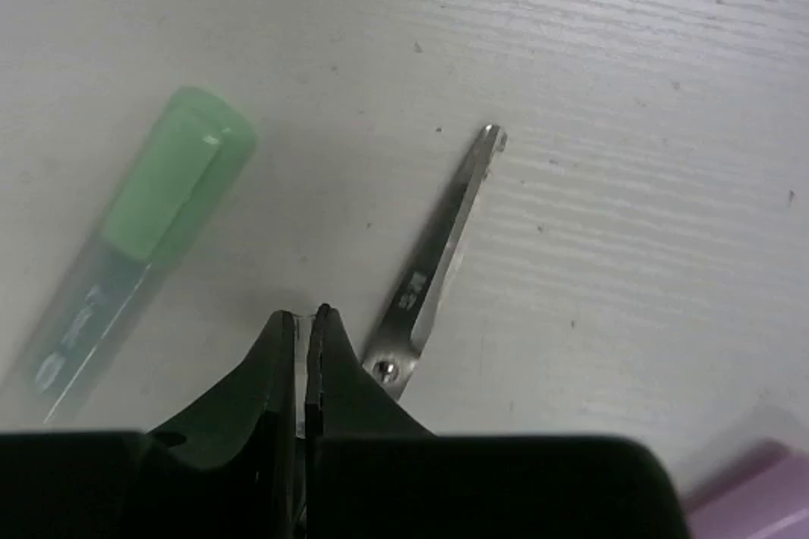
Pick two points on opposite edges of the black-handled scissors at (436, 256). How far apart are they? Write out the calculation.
Physical size ≈ 1.2 cm
Edges: (416, 246), (455, 266)
Size in the image = √((455 − 416)² + (266 − 246)²) = 44 px
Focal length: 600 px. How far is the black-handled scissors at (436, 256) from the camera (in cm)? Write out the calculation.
Depth = focal length × physical size / size in the image = 600 × 1.2 / 44 = 16.4 cm
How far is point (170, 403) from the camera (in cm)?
17.8
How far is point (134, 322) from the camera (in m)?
0.17
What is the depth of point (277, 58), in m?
0.15
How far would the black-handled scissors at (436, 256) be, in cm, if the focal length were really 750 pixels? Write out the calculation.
Depth = focal length × physical size / size in the image = 750 × 1.2 / 44 = 20.5 cm
